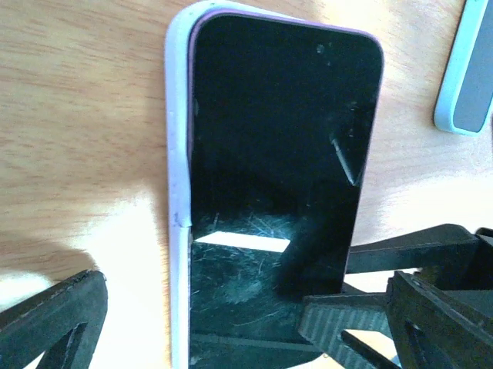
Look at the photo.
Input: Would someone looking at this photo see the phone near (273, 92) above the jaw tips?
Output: yes
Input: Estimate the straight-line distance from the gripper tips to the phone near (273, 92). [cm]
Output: 6.2
